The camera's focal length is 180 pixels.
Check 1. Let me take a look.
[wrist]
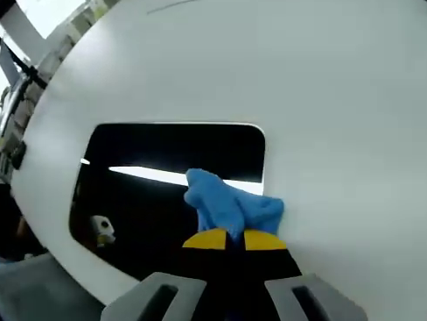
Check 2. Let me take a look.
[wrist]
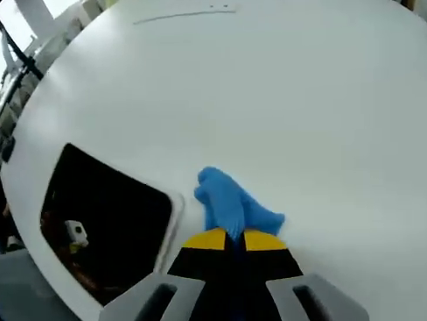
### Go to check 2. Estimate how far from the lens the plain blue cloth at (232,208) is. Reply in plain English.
The plain blue cloth at (232,208) lies at roughly 113 mm from the camera.

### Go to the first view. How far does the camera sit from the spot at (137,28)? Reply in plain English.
From the lens, the spot at (137,28) is about 325 mm away.

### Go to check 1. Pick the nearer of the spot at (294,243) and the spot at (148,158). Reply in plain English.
Of the spot at (294,243) and the spot at (148,158), the shallower in depth is the spot at (294,243).

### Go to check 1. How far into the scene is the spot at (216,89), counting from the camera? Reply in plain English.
From the lens, the spot at (216,89) is about 189 mm away.

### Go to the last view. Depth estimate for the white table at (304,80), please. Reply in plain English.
The camera is separated from the white table at (304,80) by 183 mm.

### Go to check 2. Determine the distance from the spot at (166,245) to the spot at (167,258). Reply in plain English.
Taking depth into account, the spot at (166,245) and the spot at (167,258) are 12 mm apart.

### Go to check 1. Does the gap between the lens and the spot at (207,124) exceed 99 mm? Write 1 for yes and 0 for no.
1

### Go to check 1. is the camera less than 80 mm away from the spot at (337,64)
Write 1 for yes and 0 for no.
0

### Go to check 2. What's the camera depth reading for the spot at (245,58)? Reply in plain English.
From the lens, the spot at (245,58) is about 211 mm away.

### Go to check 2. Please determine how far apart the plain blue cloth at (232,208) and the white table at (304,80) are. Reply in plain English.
The estimated distance from the white table at (304,80) to the plain blue cloth at (232,208) is 169 mm.

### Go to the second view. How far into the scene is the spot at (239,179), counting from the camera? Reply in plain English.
The spot at (239,179) is at a depth of 157 mm.

